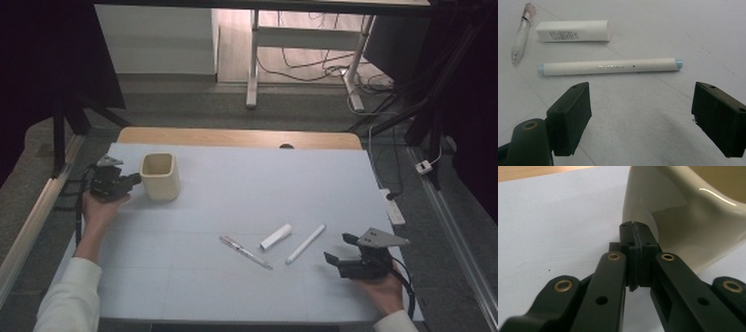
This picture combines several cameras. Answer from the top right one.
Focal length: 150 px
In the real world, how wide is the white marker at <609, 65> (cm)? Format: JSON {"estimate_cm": 1.3}
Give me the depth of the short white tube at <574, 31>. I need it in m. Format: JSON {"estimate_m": 0.178}
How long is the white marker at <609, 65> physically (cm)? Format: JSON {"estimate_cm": 14.6}
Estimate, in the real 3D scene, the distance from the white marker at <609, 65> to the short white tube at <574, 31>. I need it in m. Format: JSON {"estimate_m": 0.068}
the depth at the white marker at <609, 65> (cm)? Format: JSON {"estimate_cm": 15.1}
